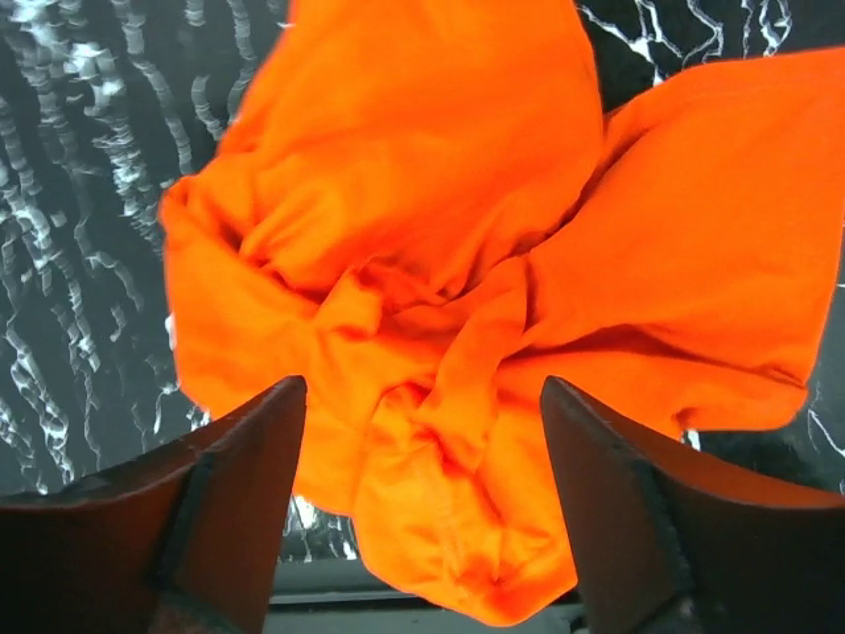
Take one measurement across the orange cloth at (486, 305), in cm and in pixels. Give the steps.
True size: about 37.5 cm
Edges: (166, 250), (812, 361)
Size in pixels = sqrt((812 - 166)^2 + (361 - 250)^2) = 655 px
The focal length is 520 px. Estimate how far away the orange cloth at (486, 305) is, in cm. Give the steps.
Depth = focal length * true size / size in pixels = 520 * 37.5 / 655 = 29.8 cm
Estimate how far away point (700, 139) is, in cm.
25.1
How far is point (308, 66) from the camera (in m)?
0.286
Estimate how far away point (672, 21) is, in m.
0.257
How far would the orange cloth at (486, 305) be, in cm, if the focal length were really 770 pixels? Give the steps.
Depth = focal length * true size / size in pixels = 770 * 37.5 / 655 = 44.1 cm
